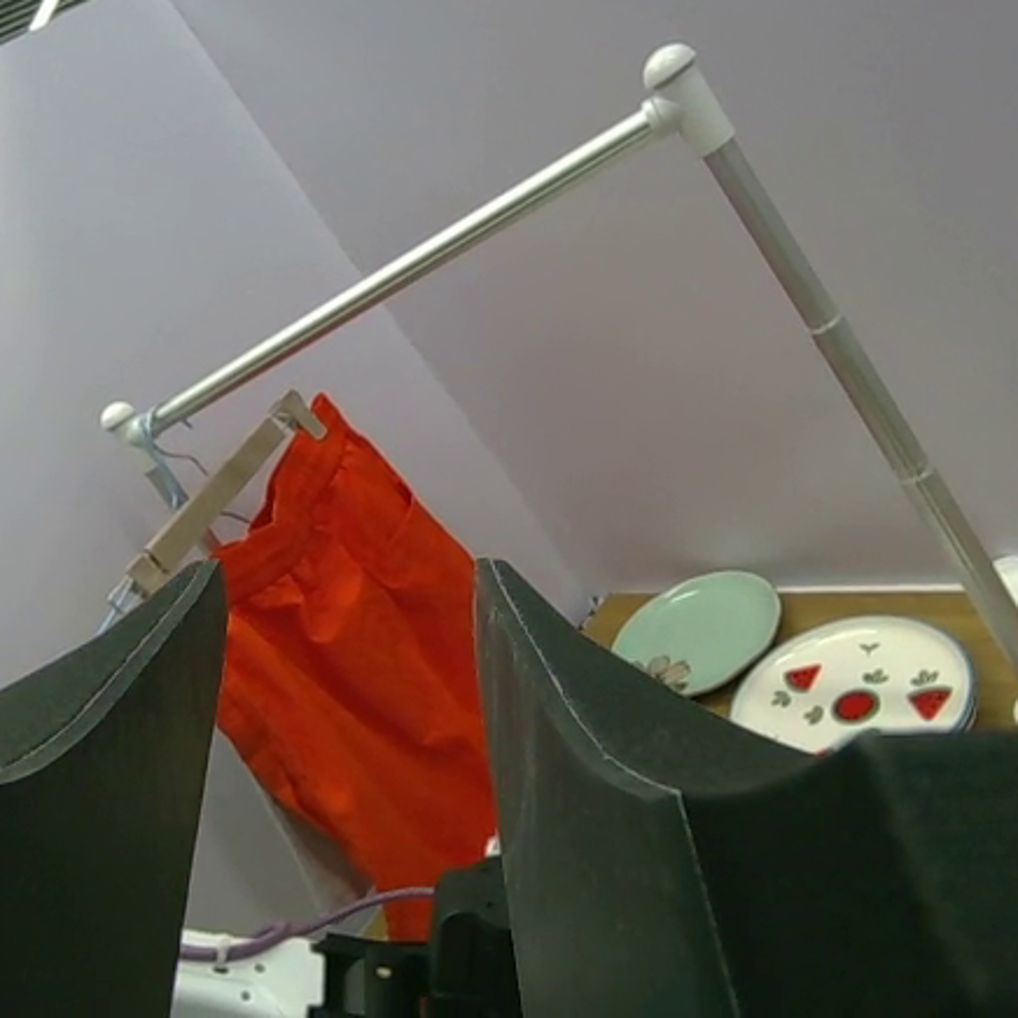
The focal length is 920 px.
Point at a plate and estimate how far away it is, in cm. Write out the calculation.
Position in the image: (851, 678)
Edges: (734, 700), (969, 664)
Size in pixels = √((969 − 734)² + (700 − 664)²) = 238 px
Actual size ≈ 19.8 cm
Distance = focal length × actual size ÷ size in pixels = 920 × 19.8 ÷ 238 = 76.5 cm
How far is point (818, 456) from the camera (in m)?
0.872
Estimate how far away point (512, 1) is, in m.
0.772
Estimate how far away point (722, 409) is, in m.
0.913
